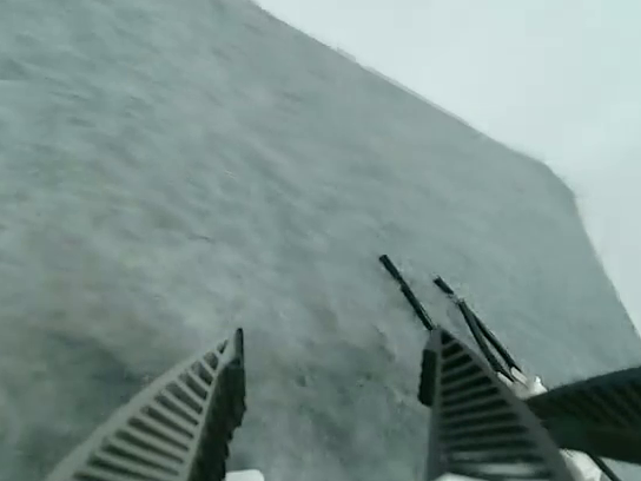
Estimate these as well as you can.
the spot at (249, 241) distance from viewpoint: 11.1 inches
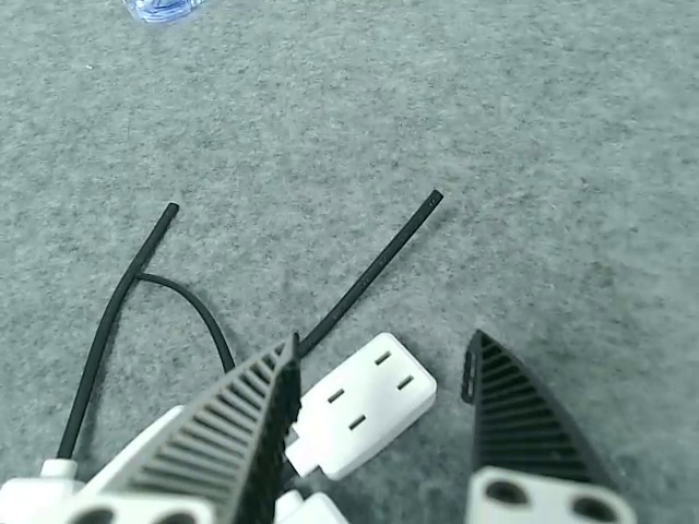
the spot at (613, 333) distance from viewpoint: 7.7 inches
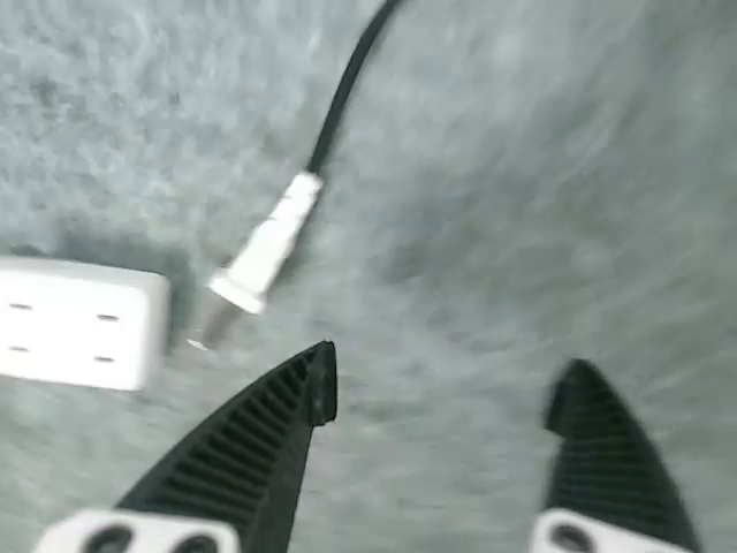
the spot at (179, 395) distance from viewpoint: 6.4 inches
